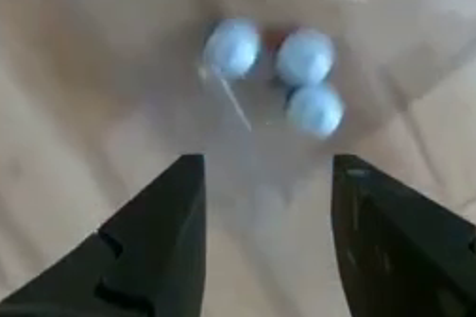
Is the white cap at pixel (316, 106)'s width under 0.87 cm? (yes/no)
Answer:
No
